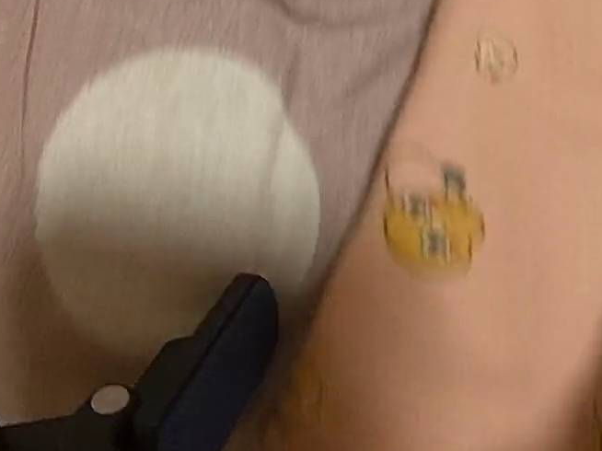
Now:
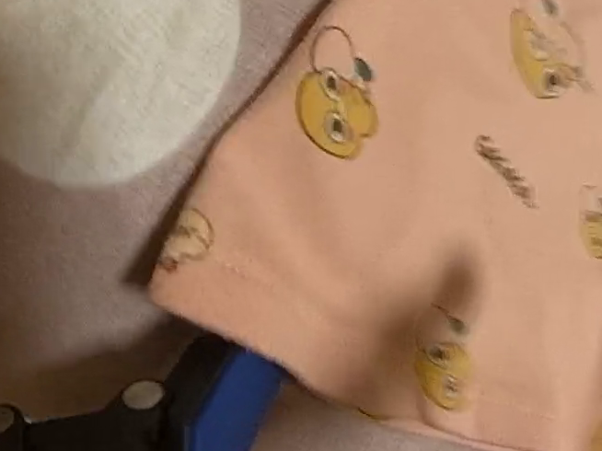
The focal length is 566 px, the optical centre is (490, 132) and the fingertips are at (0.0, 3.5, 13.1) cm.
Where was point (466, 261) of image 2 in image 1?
out of view
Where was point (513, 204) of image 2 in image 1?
out of view
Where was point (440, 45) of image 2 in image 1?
[532, 118]
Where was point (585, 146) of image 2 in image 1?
out of view
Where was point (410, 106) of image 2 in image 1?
[519, 191]
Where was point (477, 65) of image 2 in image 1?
[585, 118]
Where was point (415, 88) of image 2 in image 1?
[519, 171]
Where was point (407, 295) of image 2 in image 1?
[573, 382]
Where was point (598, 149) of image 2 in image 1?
out of view
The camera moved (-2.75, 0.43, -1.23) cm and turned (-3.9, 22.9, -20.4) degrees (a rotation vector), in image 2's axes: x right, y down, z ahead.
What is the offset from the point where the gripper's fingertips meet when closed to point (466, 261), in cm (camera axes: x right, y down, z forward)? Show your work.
Same point in image 1: out of view, so can't triangulate
Depth by eye ≈ 14.5 cm
Right of the camera = (x - centre x) · depth / focal length = (466 - 490) · 14.5 / 566 = -0.6 cm
Down from the camera = (y - centre y) · depth / focal length = (261 - 132) · 14.5 / 566 = 3.3 cm
From the fingertips = (right, down, depth) - fingertips = (-0.6, 3.3, 14.5) - (0.0, 3.5, 13.1) = (-0.6, -0.2, 1.4) cm
If I closed now, would that point be between the fingertips? maybe
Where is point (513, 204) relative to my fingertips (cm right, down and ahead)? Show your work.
Same point in image 1: out of view, so can't triangulate
Depth by eye ≈ 16.4 cm
Right of the camera = (x - centre x) · depth / focal length = (513 - 490) · 16.4 / 566 = 0.7 cm
Down from the camera = (y - centre y) · depth / focal length = (204 - 132) · 16.4 / 566 = 2.1 cm
From the fingertips = (right, down, depth) - fingertips = (0.7, 2.1, 16.4) - (0.0, 3.5, 13.1) = (0.7, -1.4, 3.3) cm
If I closed now, would that point be between the fingertips? no
